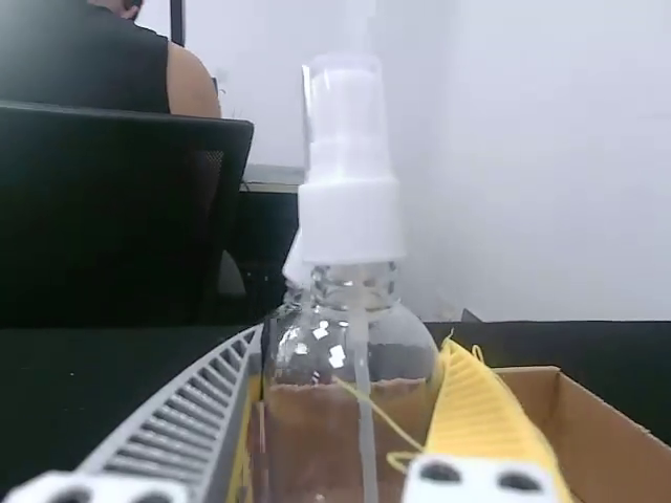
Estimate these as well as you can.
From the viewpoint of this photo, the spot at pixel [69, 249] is 561 mm away.
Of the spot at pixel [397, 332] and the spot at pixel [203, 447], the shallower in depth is the spot at pixel [203, 447].
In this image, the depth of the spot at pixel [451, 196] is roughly 1415 mm.
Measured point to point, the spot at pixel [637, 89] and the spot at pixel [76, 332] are 887 mm apart.
